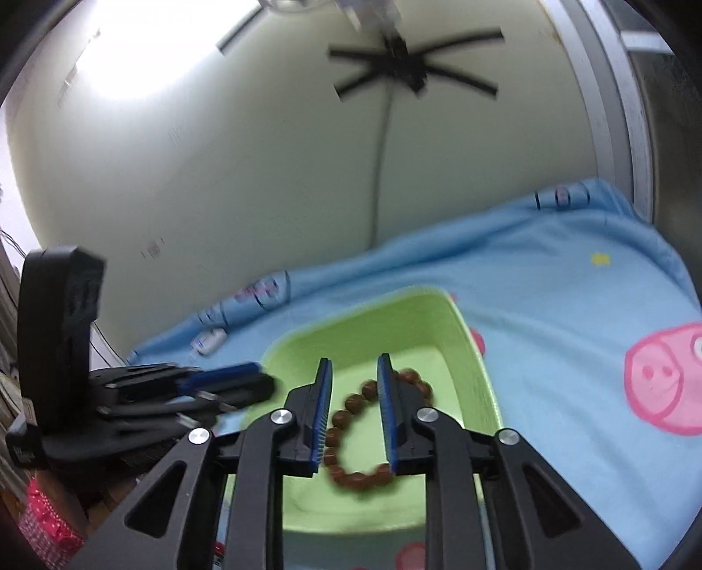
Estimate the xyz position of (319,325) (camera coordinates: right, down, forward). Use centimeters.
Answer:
(-3.1, 2.5, 25.3)

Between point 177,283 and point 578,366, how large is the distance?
611 mm

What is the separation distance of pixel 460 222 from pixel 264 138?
276 mm

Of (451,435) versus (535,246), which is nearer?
(451,435)

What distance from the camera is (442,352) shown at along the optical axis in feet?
0.728

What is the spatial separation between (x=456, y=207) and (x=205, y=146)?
36.6 cm

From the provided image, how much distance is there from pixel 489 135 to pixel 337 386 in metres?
0.347

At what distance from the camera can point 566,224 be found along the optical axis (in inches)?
9.43

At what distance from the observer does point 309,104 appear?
0.267 metres

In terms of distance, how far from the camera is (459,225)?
31.0cm

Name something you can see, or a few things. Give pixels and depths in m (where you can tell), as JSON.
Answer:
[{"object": "basket", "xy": [474, 351], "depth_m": 0.152}, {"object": "bracelet", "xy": [351, 401]}]

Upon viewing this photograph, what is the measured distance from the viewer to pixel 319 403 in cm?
8.8

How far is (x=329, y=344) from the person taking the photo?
0.844 feet

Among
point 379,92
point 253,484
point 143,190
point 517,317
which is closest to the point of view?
point 253,484

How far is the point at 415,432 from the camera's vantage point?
7.3cm

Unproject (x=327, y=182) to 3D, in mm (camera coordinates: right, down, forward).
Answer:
(-33, -154, 331)

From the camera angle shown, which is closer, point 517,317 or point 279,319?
point 517,317

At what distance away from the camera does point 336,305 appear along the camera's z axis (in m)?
0.351
